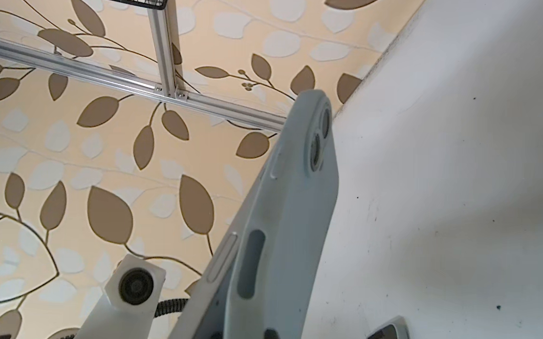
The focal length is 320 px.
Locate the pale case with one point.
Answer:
[294, 229]

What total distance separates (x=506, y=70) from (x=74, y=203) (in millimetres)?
828

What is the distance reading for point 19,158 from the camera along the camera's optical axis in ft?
2.44

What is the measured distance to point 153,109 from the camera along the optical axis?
85.7cm

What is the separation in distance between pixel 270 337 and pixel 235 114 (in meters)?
0.82

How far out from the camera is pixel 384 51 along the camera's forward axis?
61.4 cm

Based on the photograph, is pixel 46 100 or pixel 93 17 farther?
pixel 46 100

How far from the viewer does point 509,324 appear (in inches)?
9.33

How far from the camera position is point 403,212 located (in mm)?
399

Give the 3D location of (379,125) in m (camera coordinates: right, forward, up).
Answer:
(0.165, 0.519, 0.065)

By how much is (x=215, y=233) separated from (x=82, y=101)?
1.611ft

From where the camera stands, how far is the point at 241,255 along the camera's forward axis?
0.309 ft

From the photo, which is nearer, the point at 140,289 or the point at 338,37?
the point at 140,289

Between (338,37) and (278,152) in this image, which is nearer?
(278,152)

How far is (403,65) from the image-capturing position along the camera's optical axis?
19.23 inches

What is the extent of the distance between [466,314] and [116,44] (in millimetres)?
795

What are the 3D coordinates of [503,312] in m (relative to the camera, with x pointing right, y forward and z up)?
(0.162, 0.243, -0.095)

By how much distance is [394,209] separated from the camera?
0.42 m
